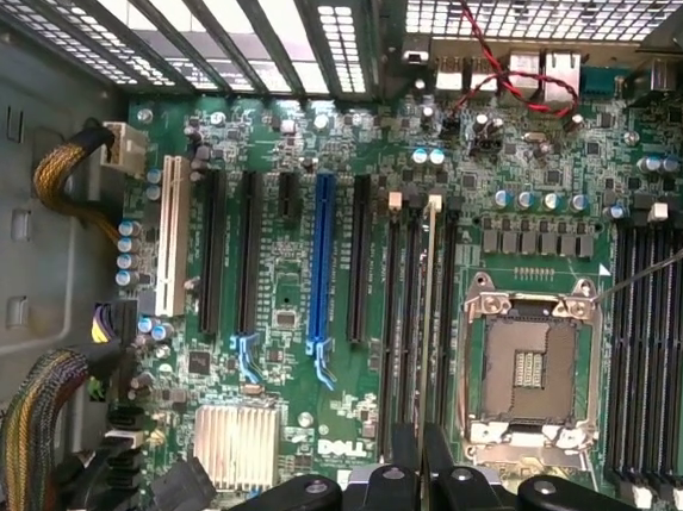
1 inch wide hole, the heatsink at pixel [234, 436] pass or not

No

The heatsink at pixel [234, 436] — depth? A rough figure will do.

10 inches

